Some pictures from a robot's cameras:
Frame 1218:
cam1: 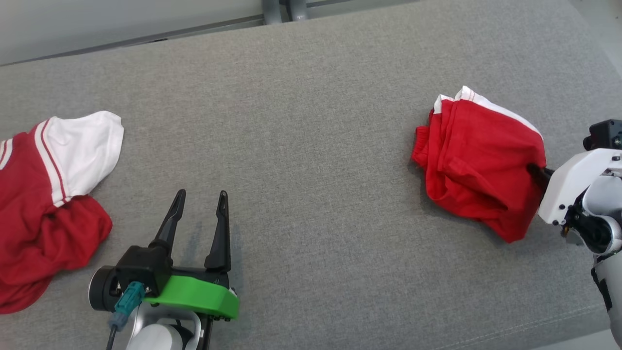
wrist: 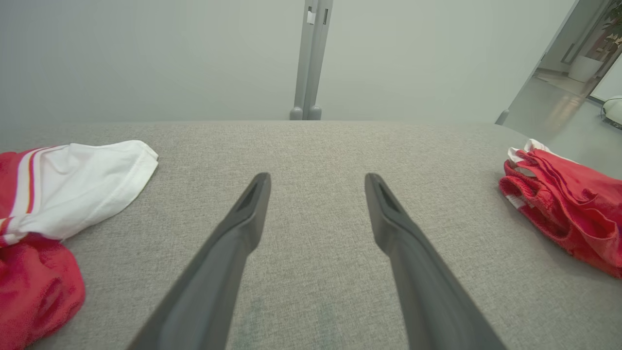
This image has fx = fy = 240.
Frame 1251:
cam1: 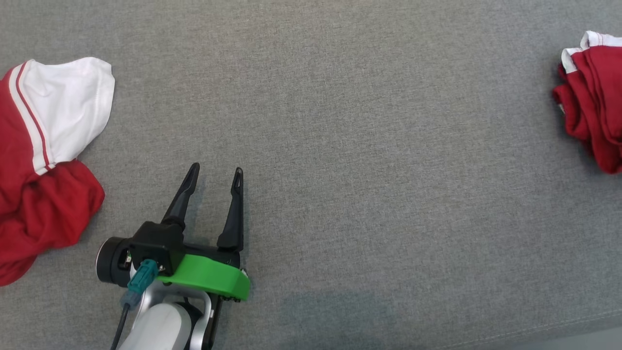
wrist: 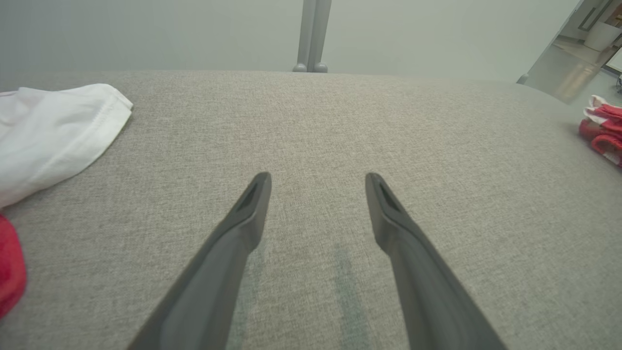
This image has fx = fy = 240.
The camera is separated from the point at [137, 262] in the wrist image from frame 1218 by 15.7 cm.
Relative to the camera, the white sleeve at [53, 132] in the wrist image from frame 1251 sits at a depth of 13.2 cm.
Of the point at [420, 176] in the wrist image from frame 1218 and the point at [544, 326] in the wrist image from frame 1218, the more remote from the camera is the point at [420, 176] in the wrist image from frame 1218.
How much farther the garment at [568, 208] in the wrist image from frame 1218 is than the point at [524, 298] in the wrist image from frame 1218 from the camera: 3.5 cm.
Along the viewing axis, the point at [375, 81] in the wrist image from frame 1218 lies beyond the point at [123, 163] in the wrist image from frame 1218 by 50.7 cm.
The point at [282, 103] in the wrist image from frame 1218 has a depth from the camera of 63.9 cm.
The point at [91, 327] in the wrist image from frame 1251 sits 9.1 cm from the camera.
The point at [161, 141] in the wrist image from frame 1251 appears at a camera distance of 16.7 cm.
